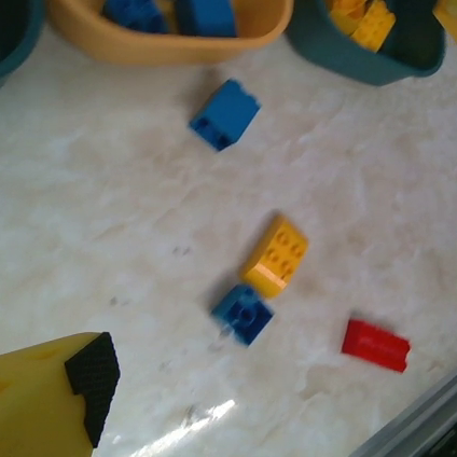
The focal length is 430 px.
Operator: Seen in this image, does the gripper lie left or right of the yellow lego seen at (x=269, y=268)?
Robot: Right
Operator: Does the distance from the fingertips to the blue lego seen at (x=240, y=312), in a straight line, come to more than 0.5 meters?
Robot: No
